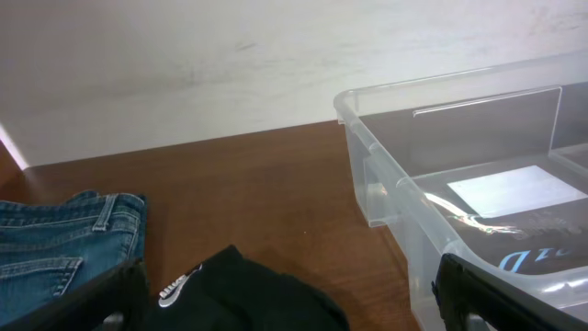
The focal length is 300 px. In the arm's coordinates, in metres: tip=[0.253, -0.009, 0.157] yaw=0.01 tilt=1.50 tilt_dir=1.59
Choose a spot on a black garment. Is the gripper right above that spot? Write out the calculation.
Black garment: pixel (235, 297)
Going straight down, the gripper lands: below the picture
Offset right in the picture ≈ -0.064 m
Offset up in the picture ≈ 0.088 m
Picture right, in the arm's axes = (cos(yaw), sin(yaw)) = (cos(0.01), sin(0.01)) = (1.000, 0.010)
Picture up, in the arm's axes = (-sin(yaw), cos(yaw)) = (-0.010, 1.000)
Move = offset right × picture right + offset up × picture up = -0.064 × (1.000, 0.010) + 0.088 × (-0.010, 1.000) = (-0.065, 0.087) m
Goal = tip + move = (0.253, -0.009) + (-0.065, 0.087) = (0.188, 0.078) m
Distance to move = √((-0.065)² + 0.087²) = 0.109 m
Lined up (within 0.02 m)? 0.109 ≥ 0.02, so no
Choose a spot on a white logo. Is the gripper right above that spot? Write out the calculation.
White logo: pixel (170, 293)
Going straight down, the gripper lands: below the picture
Offset right in the picture ≈ -0.113 m
Offset up in the picture ≈ 0.086 m
Picture right, in the arm's axes = (cos(yaw), sin(yaw)) = (cos(0.01), sin(0.01)) = (1.000, 0.010)
Picture up, in the arm's axes = (-sin(yaw), cos(yaw)) = (-0.010, 1.000)
Move = offset right × picture right + offset up × picture up = -0.113 × (1.000, 0.010) + 0.086 × (-0.010, 1.000) = (-0.114, 0.085) m
Goal = tip + move = (0.253, -0.009) + (-0.114, 0.085) = (0.139, 0.076) m
Distance to move = √((-0.114)² + 0.085²) = 0.142 m
Lined up (within 0.02 m)? 0.142 ≥ 0.02, so no
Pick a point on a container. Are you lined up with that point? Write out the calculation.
Container: pixel (469, 139)
Going straight down, the gripper lands: below the picture
Offset right in the picture ≈ 0.211 m
Offset up in the picture ≈ 0.284 m
Picture right, in the arm's axes = (cos(yaw), sin(yaw)) = (cos(0.01), sin(0.01)) = (1.000, 0.010)
Picture up, in the arm's axes = (-sin(yaw), cos(yaw)) = (-0.010, 1.000)
Move = offset right × picture right + offset up × picture up = 0.211 × (1.000, 0.010) + 0.284 × (-0.010, 1.000) = (0.208, 0.286) m
Goal = tip + move = (0.253, -0.009) + (0.208, 0.286) = (0.461, 0.277) m
Distance to move = √(0.208² + 0.286²) = 0.354 m
Lined up (within 0.02 m)? 0.354 ≥ 0.02, so no
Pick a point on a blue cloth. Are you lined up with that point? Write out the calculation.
Blue cloth: pixel (68, 240)
Going straight down, the gripper lands: below the picture
Offset right in the picture ≈ -0.273 m
Offset up in the picture ≈ 0.179 m
Picture right, in the arm's axes = (cos(yaw), sin(yaw)) = (cos(0.01), sin(0.01)) = (1.000, 0.010)
Picture up, in the arm's axes = (-sin(yaw), cos(yaw)) = (-0.010, 1.000)
Move = offset right × picture right + offset up × picture up = -0.273 × (1.000, 0.010) + 0.179 × (-0.010, 1.000) = (-0.275, 0.176) m
Goal = tip + move = (0.253, -0.009) + (-0.275, 0.176) = (-0.022, 0.167) m
Distance to move = √((-0.275)² + 0.176²) = 0.326 m
Lined up (within 0.02 m)? 0.326 ≥ 0.02, so no
